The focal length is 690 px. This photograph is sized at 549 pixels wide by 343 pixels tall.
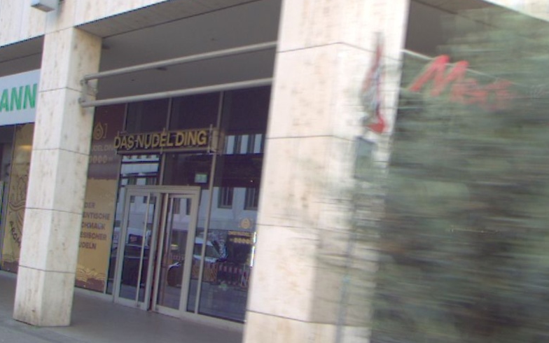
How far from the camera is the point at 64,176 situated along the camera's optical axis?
10.1 m

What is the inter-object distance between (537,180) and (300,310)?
203 inches

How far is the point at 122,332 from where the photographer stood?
10328mm

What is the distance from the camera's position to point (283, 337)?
6605 mm

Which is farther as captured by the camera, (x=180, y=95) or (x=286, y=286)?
(x=180, y=95)

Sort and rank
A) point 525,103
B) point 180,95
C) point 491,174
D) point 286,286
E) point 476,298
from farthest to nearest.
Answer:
point 180,95
point 286,286
point 491,174
point 525,103
point 476,298

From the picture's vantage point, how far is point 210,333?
1130 cm

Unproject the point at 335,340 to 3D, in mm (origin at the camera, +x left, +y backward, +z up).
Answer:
(-596, -6542, -1575)

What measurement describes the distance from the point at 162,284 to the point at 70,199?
407 cm

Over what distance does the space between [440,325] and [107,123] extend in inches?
565

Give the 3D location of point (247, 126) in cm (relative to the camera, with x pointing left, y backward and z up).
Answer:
(61, -1584, 93)

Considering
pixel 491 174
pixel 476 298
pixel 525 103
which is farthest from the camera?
pixel 491 174

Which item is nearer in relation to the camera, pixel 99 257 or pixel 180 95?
pixel 180 95

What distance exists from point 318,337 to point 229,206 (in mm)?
37773

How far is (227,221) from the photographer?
43.4m

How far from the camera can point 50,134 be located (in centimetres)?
1031

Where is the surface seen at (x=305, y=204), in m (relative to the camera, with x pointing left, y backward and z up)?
(-0.30, -6.70, -0.31)

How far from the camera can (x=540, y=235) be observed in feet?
5.47

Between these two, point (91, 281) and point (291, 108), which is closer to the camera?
point (291, 108)

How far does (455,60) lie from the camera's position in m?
2.01

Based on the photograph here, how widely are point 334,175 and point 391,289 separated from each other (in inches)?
185

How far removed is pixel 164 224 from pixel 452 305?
12103 mm

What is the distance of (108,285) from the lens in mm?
14499
